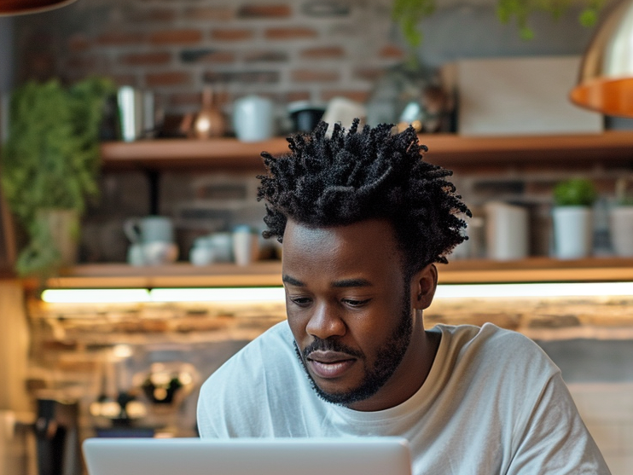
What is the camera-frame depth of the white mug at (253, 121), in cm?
360.2
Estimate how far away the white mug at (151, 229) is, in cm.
367.8
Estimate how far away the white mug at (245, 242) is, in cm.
357.2
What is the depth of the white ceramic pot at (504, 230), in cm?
359.4
